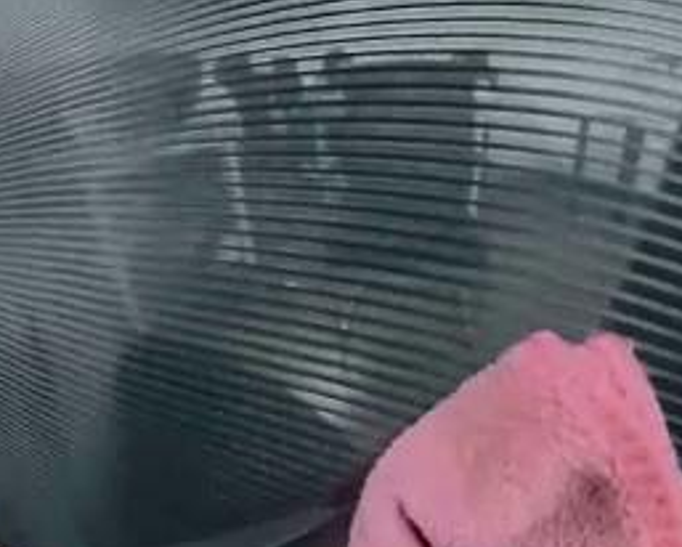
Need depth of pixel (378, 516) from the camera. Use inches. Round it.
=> 3
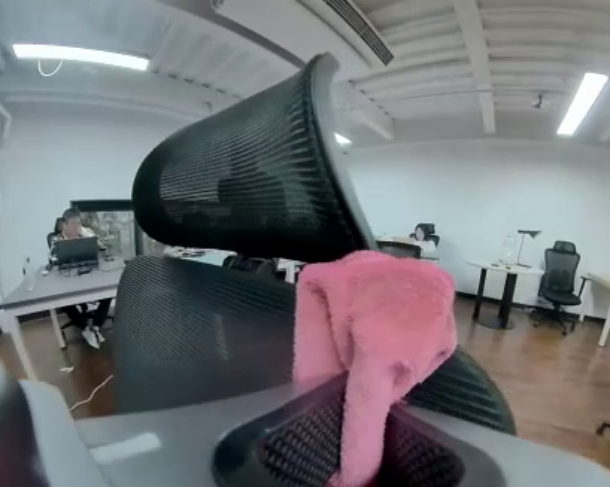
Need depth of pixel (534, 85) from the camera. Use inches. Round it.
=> 58
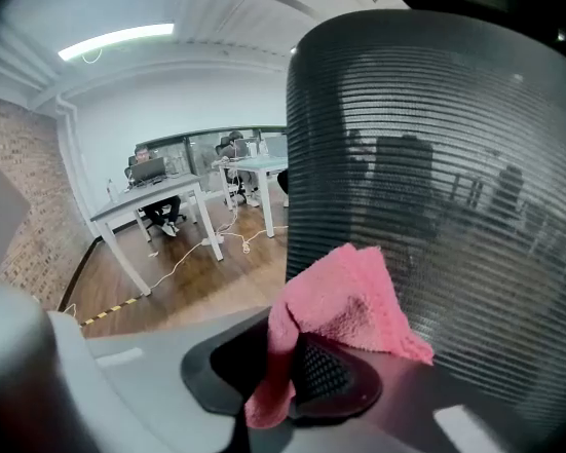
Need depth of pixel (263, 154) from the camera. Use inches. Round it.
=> 64
